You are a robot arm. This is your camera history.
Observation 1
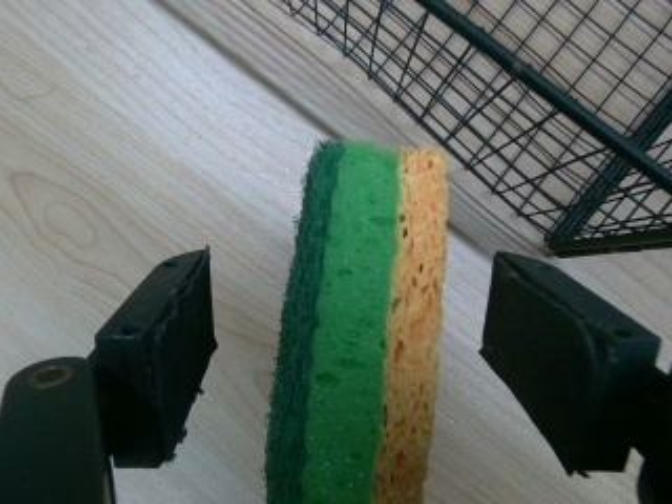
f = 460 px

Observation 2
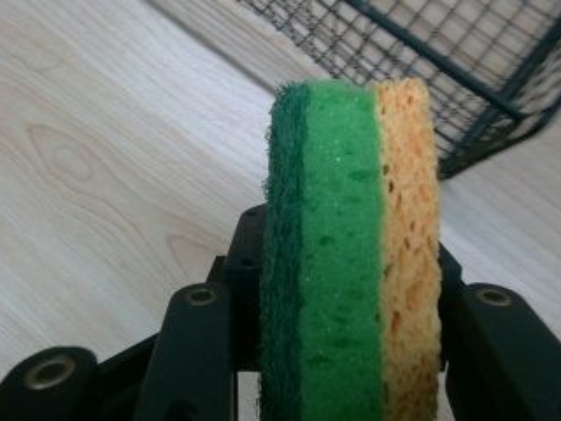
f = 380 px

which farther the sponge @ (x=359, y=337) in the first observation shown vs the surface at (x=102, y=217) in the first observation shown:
The surface at (x=102, y=217) in the first observation shown
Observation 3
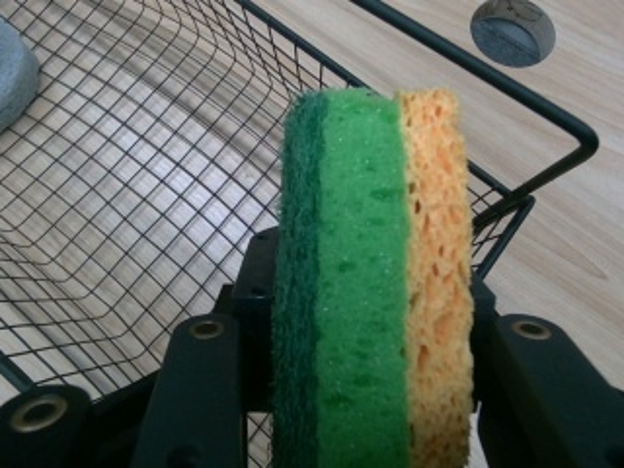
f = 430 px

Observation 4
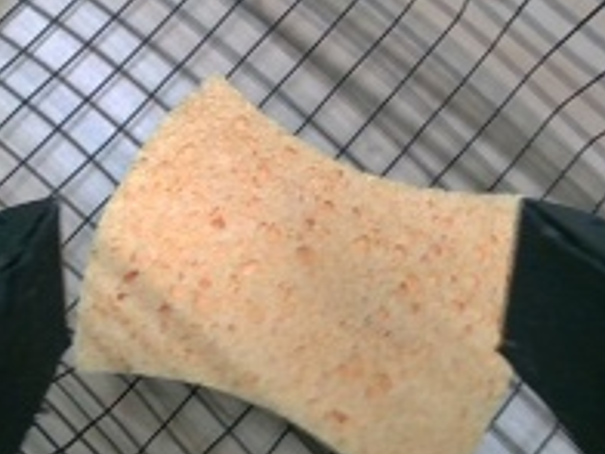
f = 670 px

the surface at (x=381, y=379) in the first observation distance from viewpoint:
0.075 m
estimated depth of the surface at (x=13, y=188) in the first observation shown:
0.174 m
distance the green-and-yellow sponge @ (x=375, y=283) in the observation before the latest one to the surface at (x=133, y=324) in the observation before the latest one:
0.172 m
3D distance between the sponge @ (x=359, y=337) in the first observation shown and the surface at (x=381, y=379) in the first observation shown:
0.008 m
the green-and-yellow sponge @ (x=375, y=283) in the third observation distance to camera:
0.061 m
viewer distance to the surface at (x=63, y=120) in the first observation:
0.177 m
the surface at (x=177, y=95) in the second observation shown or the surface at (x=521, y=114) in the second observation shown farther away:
The surface at (x=177, y=95) in the second observation shown
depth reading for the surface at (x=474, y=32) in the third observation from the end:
0.184 m
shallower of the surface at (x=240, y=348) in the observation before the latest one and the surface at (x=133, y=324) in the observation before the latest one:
The surface at (x=240, y=348) in the observation before the latest one
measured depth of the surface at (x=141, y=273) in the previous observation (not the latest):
0.206 m
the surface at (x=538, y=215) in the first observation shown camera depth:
0.179 m
